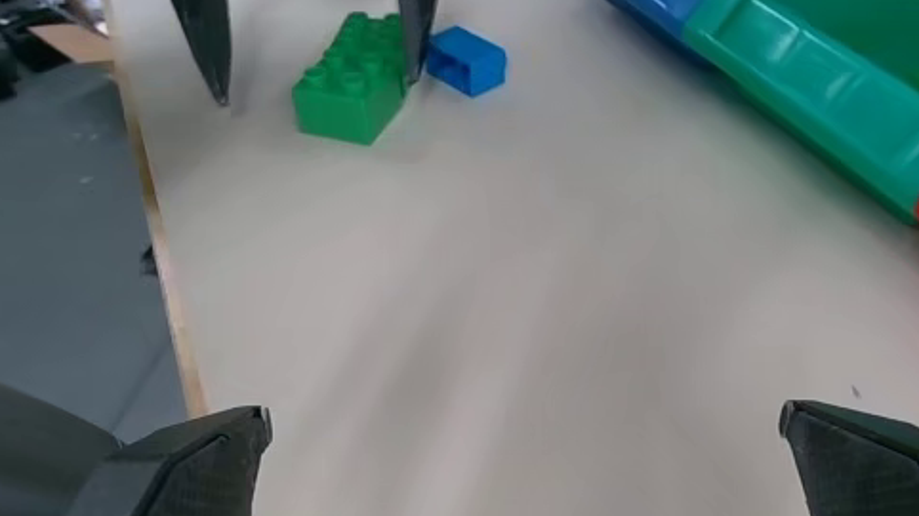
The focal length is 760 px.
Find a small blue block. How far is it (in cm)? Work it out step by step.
Location: (464, 61)
Endpoints: (454, 86), (479, 36)
Apparent span = sqrt((479 - 454)^2 + (86 - 36)^2) = 56 px
Physical span: about 2.3 cm
Depth = focal length * physical span / apparent span = 760 * 2.3 / 56 = 31.2 cm
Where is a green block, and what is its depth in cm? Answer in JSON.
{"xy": [346, 99], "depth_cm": 27.2}
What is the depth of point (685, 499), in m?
0.181
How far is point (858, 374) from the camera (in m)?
0.204
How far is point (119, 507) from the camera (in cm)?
6.6
